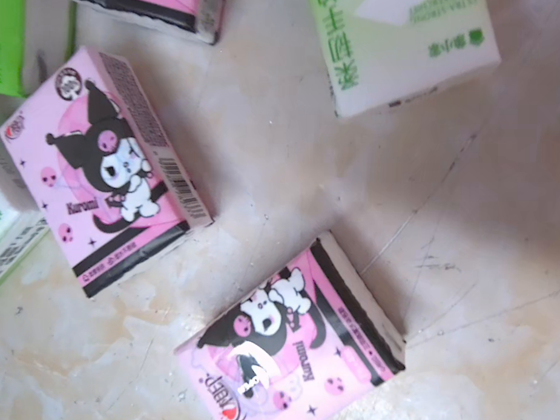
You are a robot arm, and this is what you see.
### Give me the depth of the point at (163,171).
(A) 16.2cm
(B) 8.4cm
(A) 16.2cm

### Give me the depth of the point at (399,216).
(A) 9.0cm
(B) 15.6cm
(B) 15.6cm

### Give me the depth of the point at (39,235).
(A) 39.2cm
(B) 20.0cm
(B) 20.0cm

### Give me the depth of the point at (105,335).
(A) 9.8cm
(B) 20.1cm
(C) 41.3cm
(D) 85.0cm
(B) 20.1cm

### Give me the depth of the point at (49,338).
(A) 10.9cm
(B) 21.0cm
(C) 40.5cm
(B) 21.0cm

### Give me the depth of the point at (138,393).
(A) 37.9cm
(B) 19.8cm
(B) 19.8cm

